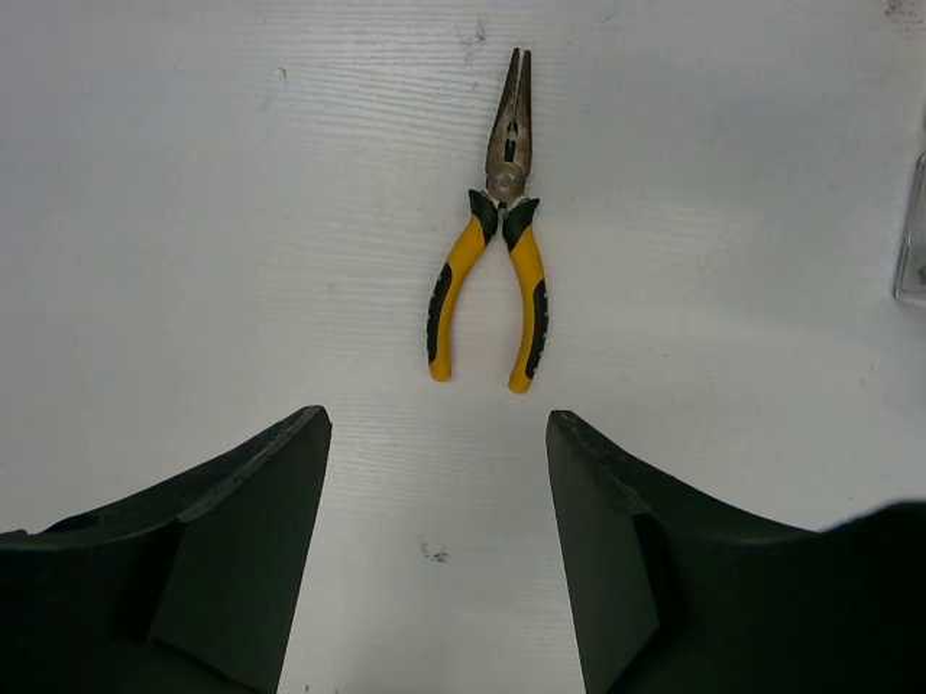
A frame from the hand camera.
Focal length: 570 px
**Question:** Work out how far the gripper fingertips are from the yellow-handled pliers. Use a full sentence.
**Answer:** Distance from the claw tips to the yellow-handled pliers is estimated at 153 mm.

